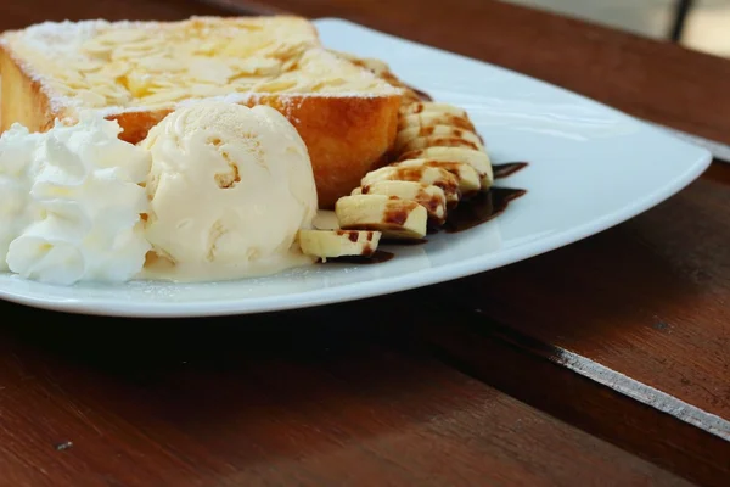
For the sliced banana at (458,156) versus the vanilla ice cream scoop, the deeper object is the sliced banana.
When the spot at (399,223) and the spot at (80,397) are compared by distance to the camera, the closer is the spot at (80,397).
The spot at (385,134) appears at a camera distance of 21.3 inches.
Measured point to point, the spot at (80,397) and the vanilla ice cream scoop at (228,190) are 3.3 inches apart.
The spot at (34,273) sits 17.2 inches from the camera.
